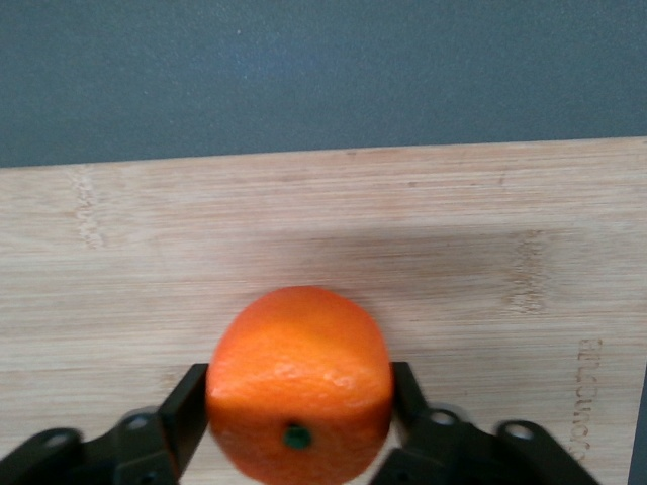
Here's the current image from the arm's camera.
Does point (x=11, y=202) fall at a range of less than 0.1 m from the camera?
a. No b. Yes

a.

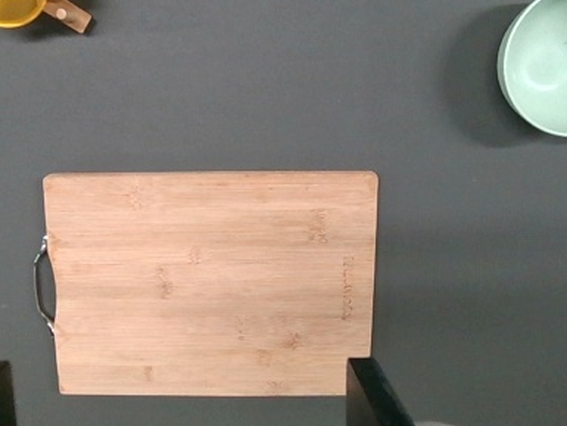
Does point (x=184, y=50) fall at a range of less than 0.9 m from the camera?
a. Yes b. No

a.

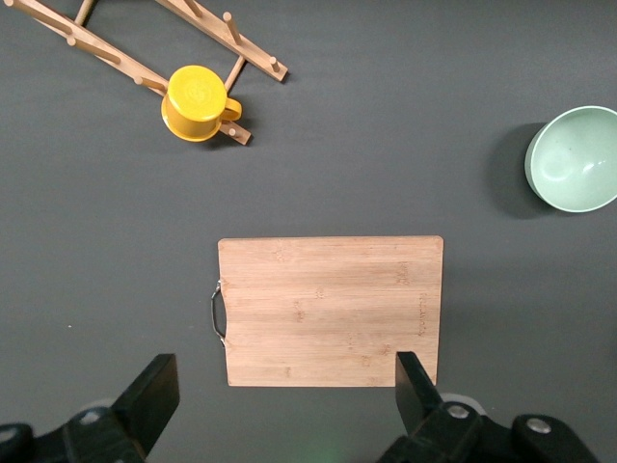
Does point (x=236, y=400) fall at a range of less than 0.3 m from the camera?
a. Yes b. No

b.

